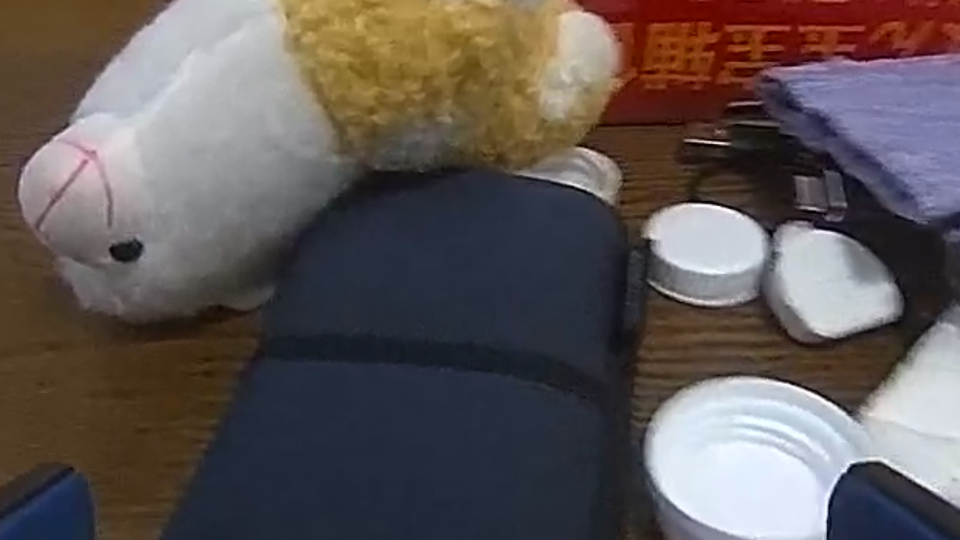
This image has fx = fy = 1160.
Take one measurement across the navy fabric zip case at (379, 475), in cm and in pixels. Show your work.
Real size ≈ 6.9 cm
Opposite edges: (201, 462), (624, 493)
Apparent size = √((624 − 201)² + (493 − 462)²) = 424 px
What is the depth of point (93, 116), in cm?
22.2
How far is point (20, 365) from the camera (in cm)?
23.9
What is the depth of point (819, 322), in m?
0.238
